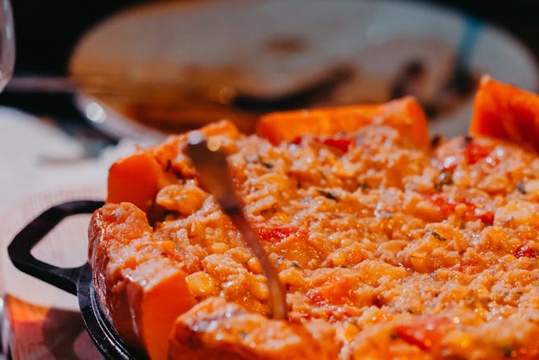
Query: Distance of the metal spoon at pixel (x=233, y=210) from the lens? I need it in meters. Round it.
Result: 0.50 m.
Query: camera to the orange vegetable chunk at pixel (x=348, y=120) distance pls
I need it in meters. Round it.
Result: 0.67 m.
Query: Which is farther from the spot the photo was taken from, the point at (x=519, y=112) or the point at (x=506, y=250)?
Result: The point at (x=519, y=112).
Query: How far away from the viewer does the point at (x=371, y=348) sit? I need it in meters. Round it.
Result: 0.49 m.
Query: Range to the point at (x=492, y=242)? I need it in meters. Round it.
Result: 0.57 m.
